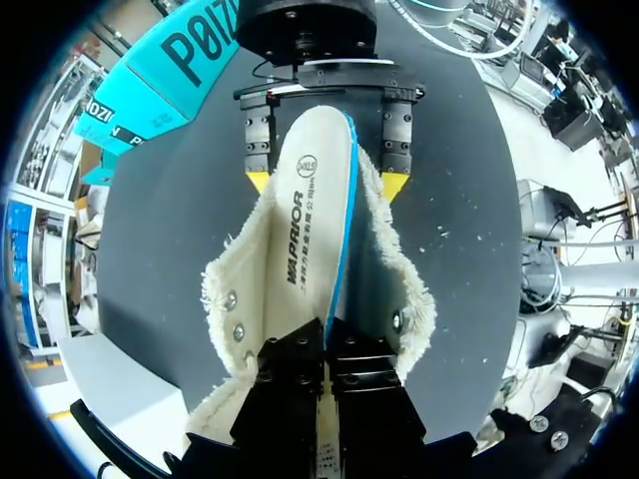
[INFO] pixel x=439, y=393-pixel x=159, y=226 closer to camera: pixel x=439, y=393
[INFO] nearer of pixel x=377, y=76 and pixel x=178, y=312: pixel x=377, y=76
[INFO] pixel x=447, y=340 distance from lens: 5.8 inches
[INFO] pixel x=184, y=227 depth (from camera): 7.7 inches
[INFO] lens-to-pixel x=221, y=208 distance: 7.5 inches
